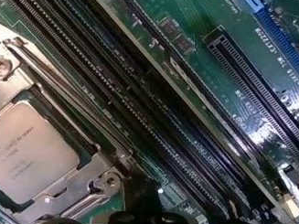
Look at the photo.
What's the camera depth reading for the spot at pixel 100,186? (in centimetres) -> Somewhere near 16.5 centimeters.
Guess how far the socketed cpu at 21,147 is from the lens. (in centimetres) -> Somewhere near 15.5 centimeters.
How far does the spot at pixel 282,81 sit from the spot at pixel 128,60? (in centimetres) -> My estimate is 6.2 centimeters.
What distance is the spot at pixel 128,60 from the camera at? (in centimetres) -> 14.2 centimeters.
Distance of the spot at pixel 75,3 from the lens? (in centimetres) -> That's 13.4 centimeters.
